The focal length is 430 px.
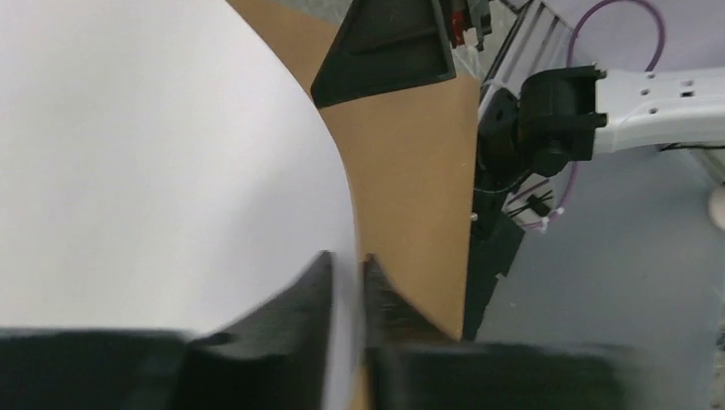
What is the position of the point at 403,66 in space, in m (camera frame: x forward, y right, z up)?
(0.220, 0.021, 0.071)

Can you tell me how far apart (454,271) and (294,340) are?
38.1 cm

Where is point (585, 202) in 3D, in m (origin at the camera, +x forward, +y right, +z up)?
(0.570, 0.299, 0.004)

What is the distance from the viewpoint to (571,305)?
516 mm

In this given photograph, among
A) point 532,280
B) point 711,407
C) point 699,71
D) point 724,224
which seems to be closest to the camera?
point 699,71

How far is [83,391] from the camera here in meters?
0.031

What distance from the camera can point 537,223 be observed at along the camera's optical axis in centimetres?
51.9

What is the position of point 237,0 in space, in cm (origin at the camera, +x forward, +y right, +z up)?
(42.8, -12.4, 20.4)

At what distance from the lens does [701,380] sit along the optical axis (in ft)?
1.933

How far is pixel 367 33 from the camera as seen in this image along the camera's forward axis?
0.705 feet

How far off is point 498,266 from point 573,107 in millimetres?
189

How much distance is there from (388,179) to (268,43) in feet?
0.593

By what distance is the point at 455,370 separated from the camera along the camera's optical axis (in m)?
0.032

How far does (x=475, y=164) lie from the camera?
0.489 metres

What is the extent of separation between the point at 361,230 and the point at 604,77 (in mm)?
259

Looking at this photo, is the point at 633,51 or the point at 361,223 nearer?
the point at 361,223

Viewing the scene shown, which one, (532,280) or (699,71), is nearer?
(699,71)

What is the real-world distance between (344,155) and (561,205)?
11.89 inches

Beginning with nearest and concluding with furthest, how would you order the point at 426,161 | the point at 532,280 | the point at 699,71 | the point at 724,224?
the point at 699,71 → the point at 426,161 → the point at 532,280 → the point at 724,224

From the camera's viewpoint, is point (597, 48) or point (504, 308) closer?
point (504, 308)

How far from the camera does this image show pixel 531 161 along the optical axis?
1.351 ft

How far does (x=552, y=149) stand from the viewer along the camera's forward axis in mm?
392

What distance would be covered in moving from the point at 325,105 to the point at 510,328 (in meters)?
0.351
